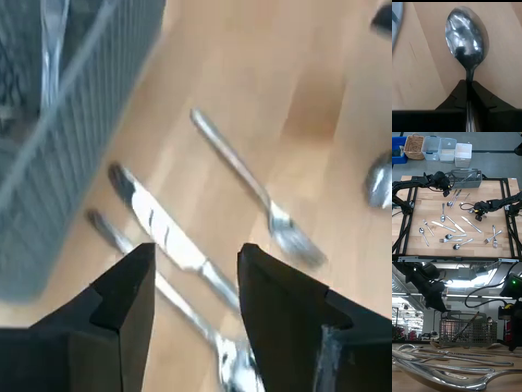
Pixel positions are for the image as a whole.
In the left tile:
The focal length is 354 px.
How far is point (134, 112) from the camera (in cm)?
32.2
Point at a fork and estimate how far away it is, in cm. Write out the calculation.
Position in the image: (282, 223)
Edge pixels: (191, 120), (315, 267)
Apparent span = √((315 − 191)² + (267 − 120)²) = 192 px
Real span ≈ 16.3 cm
Depth = focal length × real span / apparent span = 354 × 16.3 / 192 = 30.1 cm
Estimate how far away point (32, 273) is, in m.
0.21
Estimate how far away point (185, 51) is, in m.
0.36
